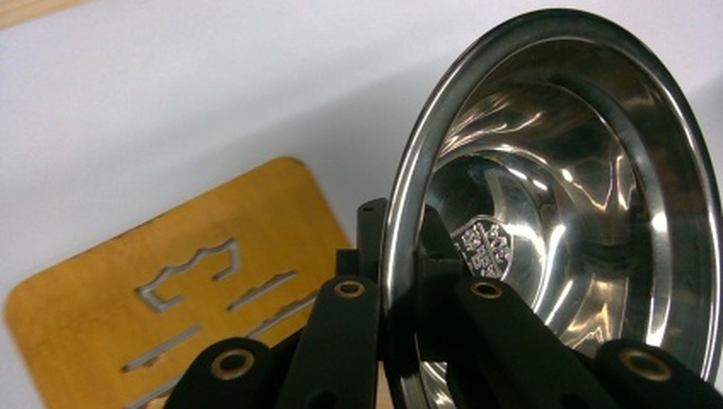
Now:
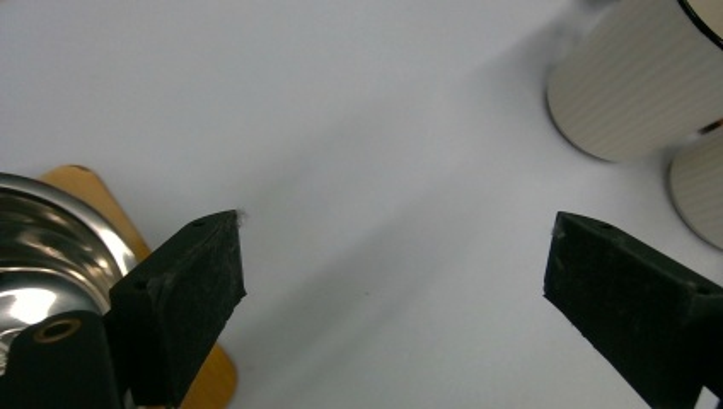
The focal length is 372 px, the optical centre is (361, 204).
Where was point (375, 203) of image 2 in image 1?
hidden
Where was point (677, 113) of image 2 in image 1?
out of view
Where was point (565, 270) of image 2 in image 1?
on the gripper
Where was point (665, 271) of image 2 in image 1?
on the gripper
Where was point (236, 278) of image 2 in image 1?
on the gripper
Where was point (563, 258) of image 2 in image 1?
on the gripper
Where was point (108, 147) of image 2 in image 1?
[312, 137]
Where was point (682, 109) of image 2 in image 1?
out of view
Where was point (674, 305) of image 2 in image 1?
on the gripper
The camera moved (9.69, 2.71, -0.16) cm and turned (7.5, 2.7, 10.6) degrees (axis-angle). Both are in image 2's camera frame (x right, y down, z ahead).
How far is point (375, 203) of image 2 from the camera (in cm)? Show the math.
Match in image 1: hidden, so can't triangulate
Depth ≈ 21.2 cm
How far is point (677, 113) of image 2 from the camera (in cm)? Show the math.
Match in image 1: out of view, so can't triangulate
Depth ≈ 19.7 cm
